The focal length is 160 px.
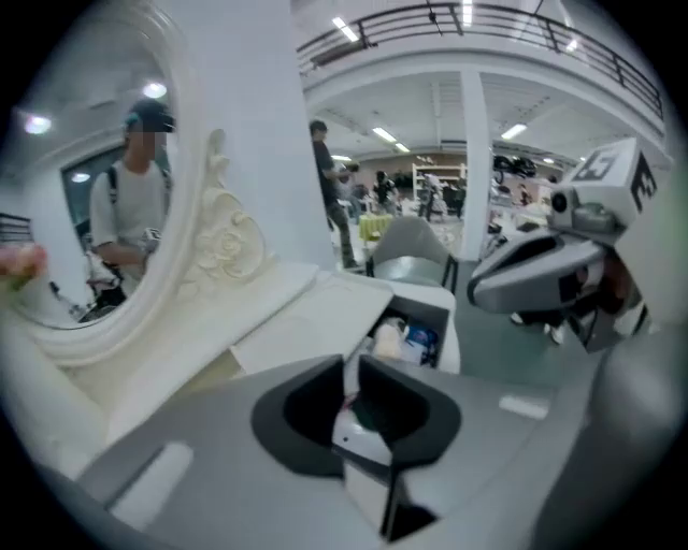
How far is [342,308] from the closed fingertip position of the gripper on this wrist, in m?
0.142

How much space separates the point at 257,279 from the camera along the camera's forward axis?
1.112 feet

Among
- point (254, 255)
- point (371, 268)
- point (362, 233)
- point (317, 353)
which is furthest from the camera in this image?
point (362, 233)

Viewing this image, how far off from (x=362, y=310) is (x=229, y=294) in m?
0.278

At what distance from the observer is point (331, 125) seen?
2.733 metres

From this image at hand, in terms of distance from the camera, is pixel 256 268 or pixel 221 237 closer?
pixel 221 237

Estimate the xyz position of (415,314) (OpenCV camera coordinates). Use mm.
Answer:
(117, 70, 263)

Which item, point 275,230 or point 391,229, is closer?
point 275,230

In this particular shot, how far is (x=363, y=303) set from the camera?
0.838 ft

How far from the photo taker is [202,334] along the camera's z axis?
0.202 meters

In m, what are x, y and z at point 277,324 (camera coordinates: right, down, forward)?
(-0.108, 0.079, 0.232)

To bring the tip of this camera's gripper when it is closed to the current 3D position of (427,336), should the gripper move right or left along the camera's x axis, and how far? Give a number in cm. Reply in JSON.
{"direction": "right", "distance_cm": 12.4}

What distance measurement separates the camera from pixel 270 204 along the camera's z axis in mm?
378

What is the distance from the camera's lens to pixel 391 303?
11.10 inches

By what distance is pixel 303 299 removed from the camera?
11.08 inches

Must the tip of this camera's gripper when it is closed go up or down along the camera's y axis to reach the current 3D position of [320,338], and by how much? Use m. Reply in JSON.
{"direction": "down", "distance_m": 0.033}

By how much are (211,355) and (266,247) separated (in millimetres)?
263

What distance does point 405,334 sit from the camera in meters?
0.242

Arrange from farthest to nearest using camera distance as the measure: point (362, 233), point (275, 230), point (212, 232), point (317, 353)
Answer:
point (362, 233) → point (275, 230) → point (212, 232) → point (317, 353)

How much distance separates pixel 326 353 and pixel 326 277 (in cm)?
17.6

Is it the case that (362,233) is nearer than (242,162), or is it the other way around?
(242,162)

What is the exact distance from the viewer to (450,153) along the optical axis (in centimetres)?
330.8

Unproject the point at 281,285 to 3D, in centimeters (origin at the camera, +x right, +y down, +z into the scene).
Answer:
(-13.2, 2.2, 30.7)

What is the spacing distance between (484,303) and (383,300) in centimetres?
17.1

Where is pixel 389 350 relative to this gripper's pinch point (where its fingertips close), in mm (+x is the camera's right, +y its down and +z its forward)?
(44, 42, 76)

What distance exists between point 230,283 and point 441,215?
174.53 inches

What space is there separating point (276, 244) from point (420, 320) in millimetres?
388
